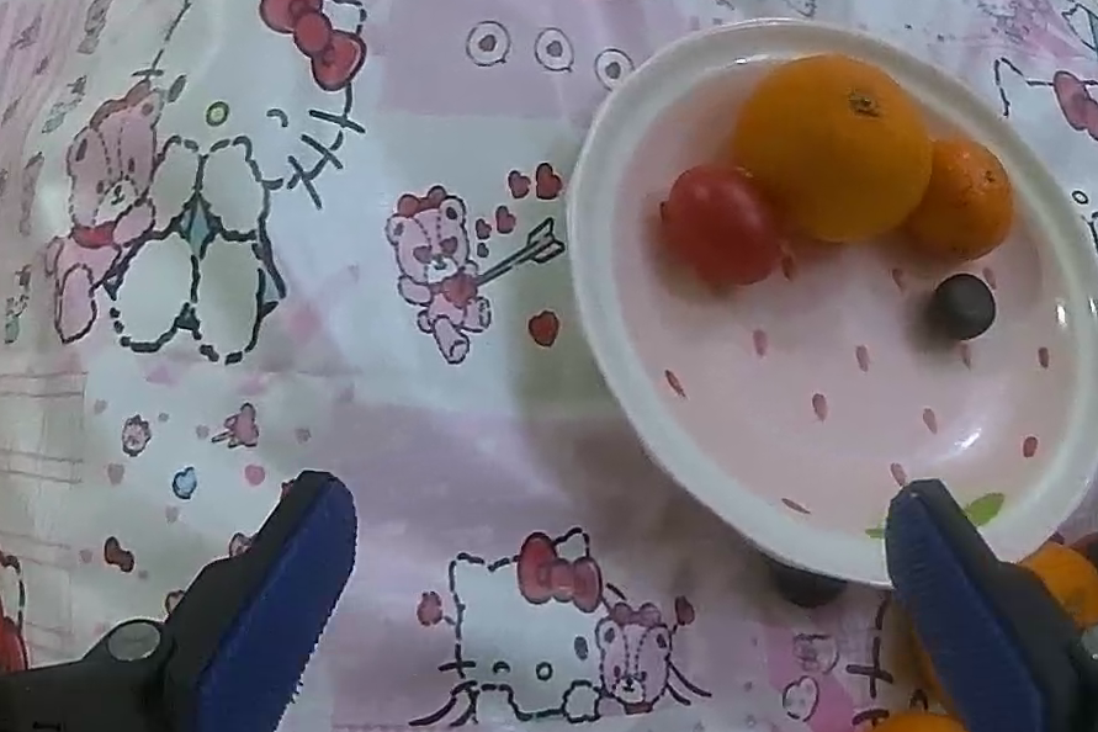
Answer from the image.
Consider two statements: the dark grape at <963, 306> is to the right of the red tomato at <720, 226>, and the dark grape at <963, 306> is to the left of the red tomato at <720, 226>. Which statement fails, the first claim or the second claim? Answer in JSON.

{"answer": "the second claim"}

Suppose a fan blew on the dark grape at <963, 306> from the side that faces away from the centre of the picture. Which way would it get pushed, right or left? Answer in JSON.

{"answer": "left"}

